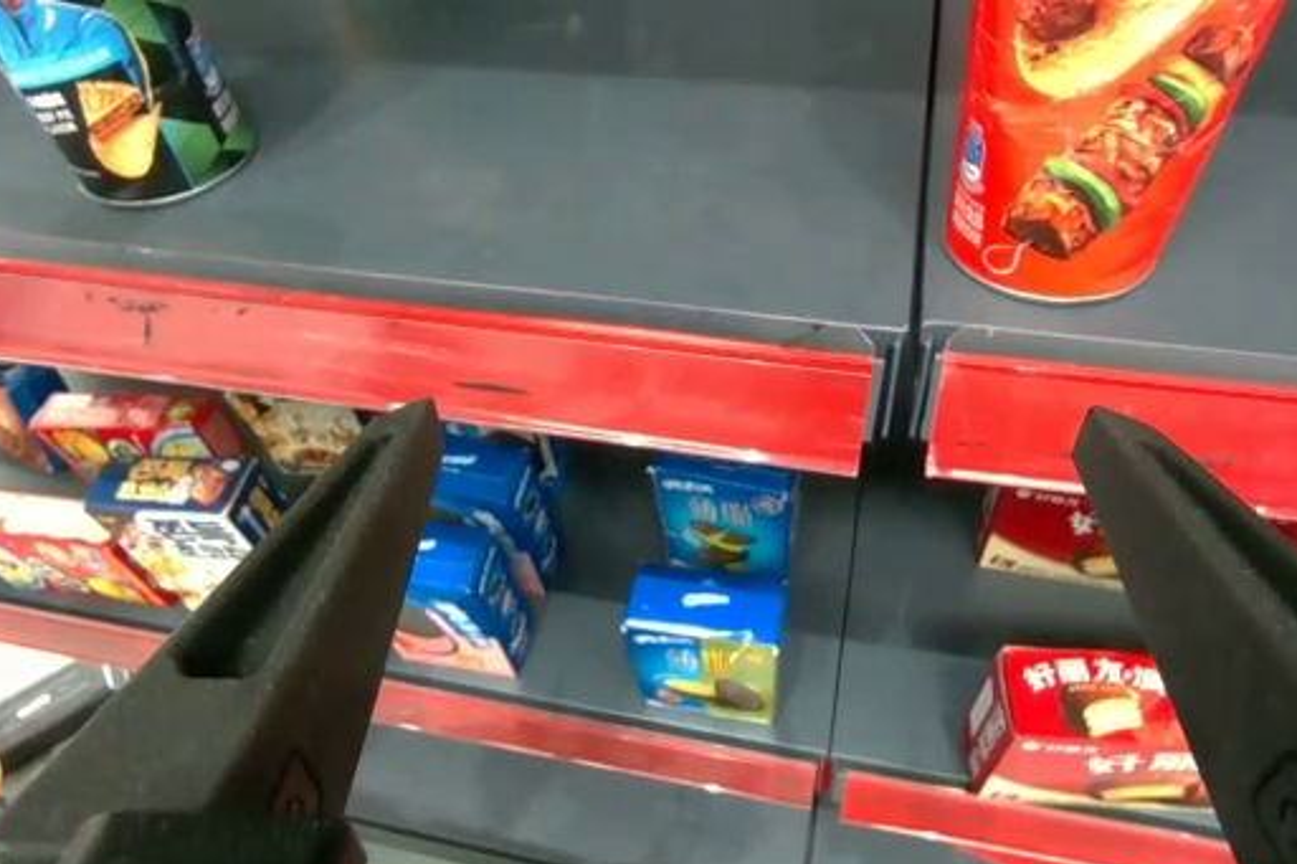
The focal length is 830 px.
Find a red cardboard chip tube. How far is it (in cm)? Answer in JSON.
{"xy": [1077, 738], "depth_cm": 47.8}
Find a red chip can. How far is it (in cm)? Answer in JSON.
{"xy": [1105, 77], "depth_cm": 20.7}
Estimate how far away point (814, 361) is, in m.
0.256
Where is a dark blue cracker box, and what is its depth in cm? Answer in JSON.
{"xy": [728, 505], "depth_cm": 58.6}
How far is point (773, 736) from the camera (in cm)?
59.9
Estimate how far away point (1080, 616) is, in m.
0.637
